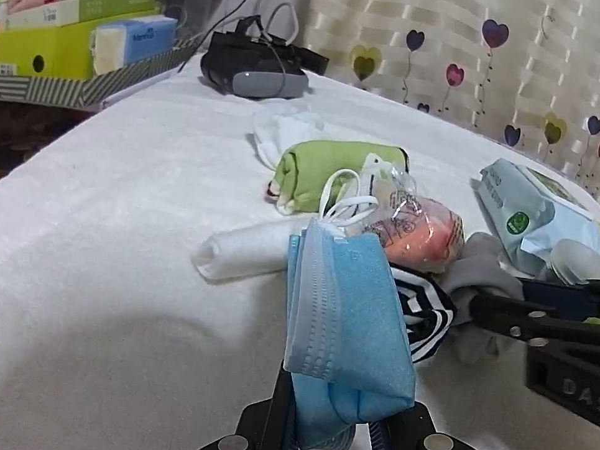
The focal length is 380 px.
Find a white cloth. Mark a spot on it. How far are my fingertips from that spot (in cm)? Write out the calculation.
Where the fingertips would meet: pixel (329, 370), depth: about 13.1 cm
White cloth: pixel (257, 248), depth: about 20.2 cm
Forward = object depth - fingertip depth = 20.2 - 13.1 = 7.1 cm
Right of the fingertips: about -3.9 cm
Down from the fingertips: about -4.7 cm
Straight-line distance = sqrt(forward^2 + right^2 + down^2) = sqrt(7.1^2 + (-3.9)^2 + (-4.7)^2) = 9.4 cm
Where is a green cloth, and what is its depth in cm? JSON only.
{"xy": [305, 167], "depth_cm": 25.2}
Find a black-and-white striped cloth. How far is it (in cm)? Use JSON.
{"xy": [429, 313], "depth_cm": 17.8}
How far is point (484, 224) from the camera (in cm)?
36.1
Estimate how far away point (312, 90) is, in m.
0.547
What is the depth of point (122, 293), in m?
0.188
